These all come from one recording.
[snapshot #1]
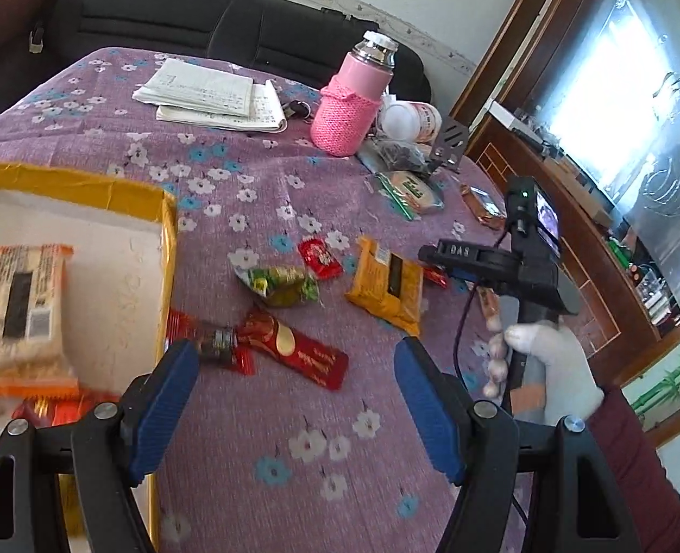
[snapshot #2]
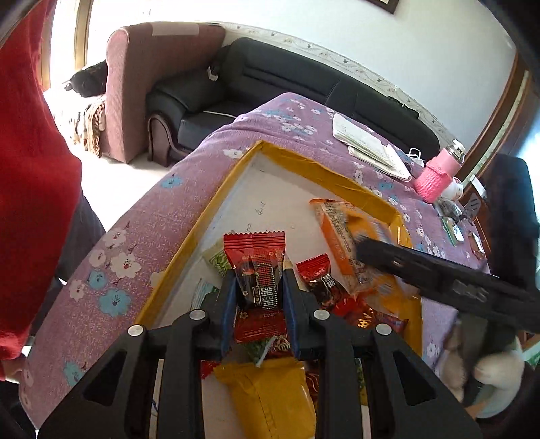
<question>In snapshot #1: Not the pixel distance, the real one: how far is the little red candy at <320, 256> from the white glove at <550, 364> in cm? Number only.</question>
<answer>21.8</answer>
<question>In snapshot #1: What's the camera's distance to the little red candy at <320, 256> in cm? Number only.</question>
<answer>29.7</answer>
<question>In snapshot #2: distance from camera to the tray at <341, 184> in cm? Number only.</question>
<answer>25.1</answer>
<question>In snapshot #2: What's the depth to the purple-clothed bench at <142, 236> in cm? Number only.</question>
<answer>15.7</answer>
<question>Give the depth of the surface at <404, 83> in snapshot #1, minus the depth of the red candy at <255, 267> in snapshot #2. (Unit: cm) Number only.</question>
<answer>125.9</answer>
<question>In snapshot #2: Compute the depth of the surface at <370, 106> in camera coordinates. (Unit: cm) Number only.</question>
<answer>112.4</answer>
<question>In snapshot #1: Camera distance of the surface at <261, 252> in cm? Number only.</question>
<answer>28.6</answer>
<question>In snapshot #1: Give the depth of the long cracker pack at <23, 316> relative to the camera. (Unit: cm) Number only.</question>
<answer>12.0</answer>
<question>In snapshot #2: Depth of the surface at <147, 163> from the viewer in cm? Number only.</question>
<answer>120.9</answer>
